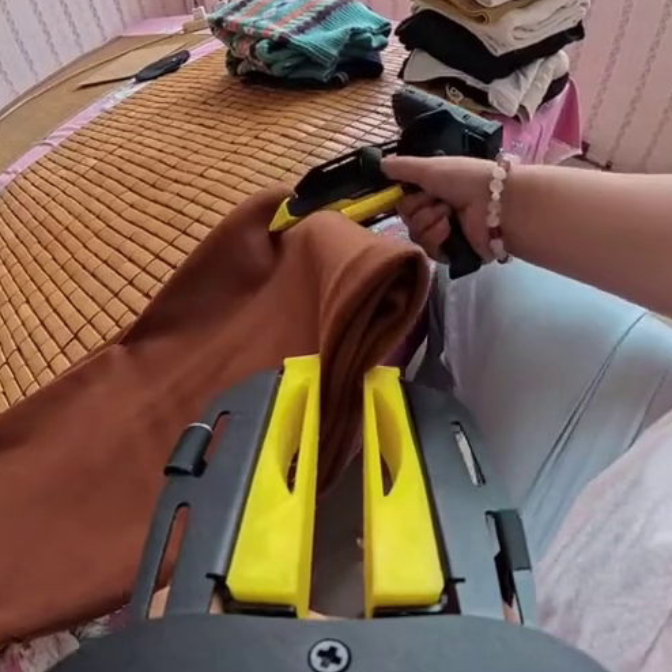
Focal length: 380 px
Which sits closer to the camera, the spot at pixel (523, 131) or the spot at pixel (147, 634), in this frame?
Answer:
The spot at pixel (147, 634)
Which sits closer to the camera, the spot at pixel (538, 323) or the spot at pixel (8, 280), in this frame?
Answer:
The spot at pixel (538, 323)
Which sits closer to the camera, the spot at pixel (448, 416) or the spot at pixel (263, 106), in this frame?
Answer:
The spot at pixel (448, 416)
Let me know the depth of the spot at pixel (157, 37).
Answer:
1.146 m
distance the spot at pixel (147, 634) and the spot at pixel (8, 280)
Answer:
0.701 m
